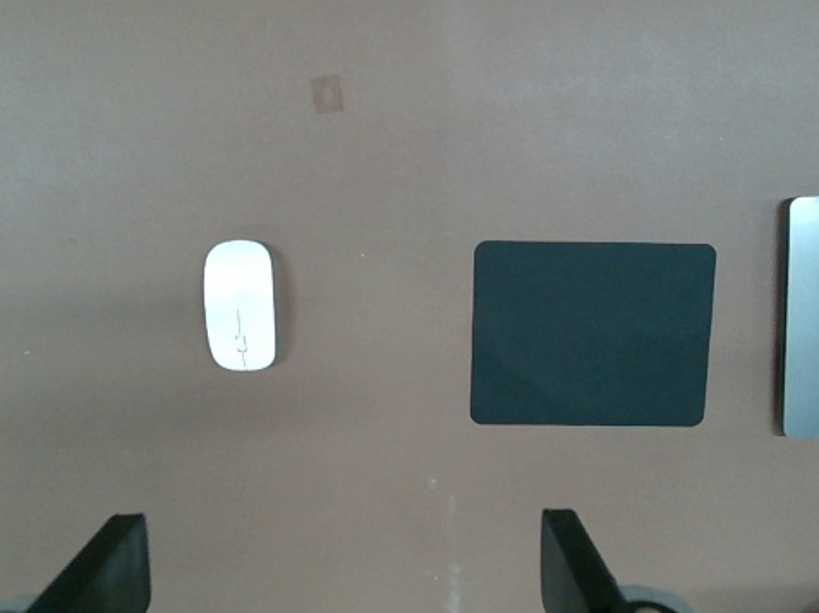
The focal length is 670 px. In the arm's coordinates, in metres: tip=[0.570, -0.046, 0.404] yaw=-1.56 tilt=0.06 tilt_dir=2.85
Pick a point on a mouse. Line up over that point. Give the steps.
Mouse: at (242, 306)
Where the gripper would land: (386, 275)
Error right in the image ≈ -0.121 m
Error up in the image ≈ -0.022 m
Image right, in the arm's axes = (cos(yaw), sin(yaw)) = (cos(-1.56), sin(-1.56)) = (0.011, -1.000)
Image up, in the arm's axes = (-sin(yaw), cos(yaw)) = (1.000, 0.011)
Move = error right × image right + error up × image up = -0.121 × (0.011, -1.000) + (-0.022) × (1.000, 0.011) = (-0.023, 0.121) m
Goal = tip + move = (0.570, -0.046) + (-0.023, 0.121) = (0.547, 0.075) m
Length of the move = √((-0.023)² + 0.121²) = 0.123 m
Already lined up (within 0.02 m)? 0.123 ≥ 0.02, so no
